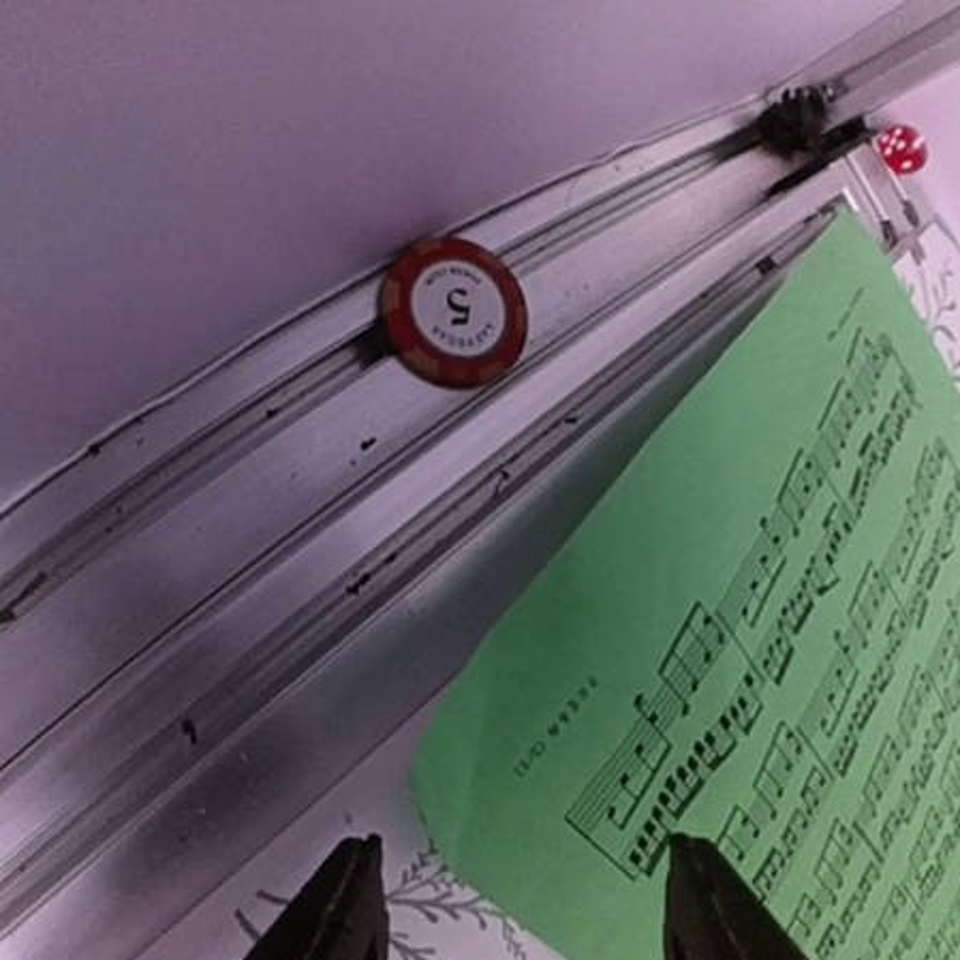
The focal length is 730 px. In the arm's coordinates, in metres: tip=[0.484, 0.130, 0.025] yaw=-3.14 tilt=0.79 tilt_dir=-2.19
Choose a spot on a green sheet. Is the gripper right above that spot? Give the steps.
Green sheet: pixel (809, 642)
Where the gripper would land: (456, 833)
Gap right in the picture: about 0.091 m
Gap up in the picture: about 0.031 m
Picture right, in the arm's axes = (cos(yaw), sin(yaw)) = (cos(-3.14), sin(-3.14)) = (-1.000, -0.002)
Picture up, in the arm's axes = (-sin(yaw), cos(yaw)) = (0.002, -1.000)
Move = gap right * picture right + gap up * picture up = 0.091 * (-1.000, -0.002) + 0.031 * (0.002, -1.000) = (-0.091, -0.031) m
New position = tip + move = (0.484, 0.130) + (-0.091, -0.031) = (0.393, 0.099) m
Distance to move = sqrt((-0.091)^2 + (-0.031)^2) = 0.096 m
Lined up (within 0.02 m)? 0.096 >= 0.02, so no
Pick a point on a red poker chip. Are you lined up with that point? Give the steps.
Red poker chip: pixel (456, 311)
Where the gripper would land: (456, 833)
Gap right in the picture: about 0.017 m
Gap up in the picture: about 0.112 m
Picture right, in the arm's axes = (cos(yaw), sin(yaw)) = (cos(-3.14), sin(-3.14)) = (-1.000, -0.002)
Picture up, in the arm's axes = (-sin(yaw), cos(yaw)) = (0.002, -1.000)
Move = gap right * picture right + gap up * picture up = 0.017 * (-1.000, -0.002) + 0.112 * (0.002, -1.000) = (-0.017, -0.112) m
New position = tip + move = (0.484, 0.130) + (-0.017, -0.112) = (0.467, 0.018) m
Distance to move = sqrt((-0.017)^2 + (-0.112)^2) = 0.113 m
Lined up (within 0.02 m)? 0.113 >= 0.02, so no
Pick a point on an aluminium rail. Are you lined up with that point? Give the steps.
Aluminium rail: pixel (167, 642)
Where the gripper would land: (456, 833)
Gap right in the picture: about -0.046 m
Gap up in the picture: about 0.031 m
Picture right, in the arm's axes = (cos(yaw), sin(yaw)) = (cos(-3.14), sin(-3.14)) = (-1.000, -0.002)
Picture up, in the arm's axes = (-sin(yaw), cos(yaw)) = (0.002, -1.000)
Move = gap right * picture right + gap up * picture up = -0.046 * (-1.000, -0.002) + 0.031 * (0.002, -1.000) = (0.046, -0.031) m
New position = tip + move = (0.484, 0.130) + (0.046, -0.031) = (0.530, 0.099) m
Distance to move = sqrt(0.046^2 + (-0.031)^2) = 0.055 m
Lined up (within 0.02 m)? 0.055 >= 0.02, so no
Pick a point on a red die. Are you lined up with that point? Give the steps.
Red die: pixel (901, 148)
Where the gripper would land: (456, 833)
Gap right in the picture: about 0.197 m
Gap up in the picture: about 0.225 m
Picture right, in the arm's axes = (cos(yaw), sin(yaw)) = (cos(-3.14), sin(-3.14)) = (-1.000, -0.002)
Picture up, in the arm's axes = (-sin(yaw), cos(yaw)) = (0.002, -1.000)
Move = gap right * picture right + gap up * picture up = 0.197 * (-1.000, -0.002) + 0.225 * (0.002, -1.000) = (-0.197, -0.225) m
New position = tip + move = (0.484, 0.130) + (-0.197, -0.225) = (0.287, -0.095) m
Distance to move = sqrt((-0.197)^2 + (-0.225)^2) = 0.299 m
Lined up (within 0.02 m)? 0.299 >= 0.02, so no
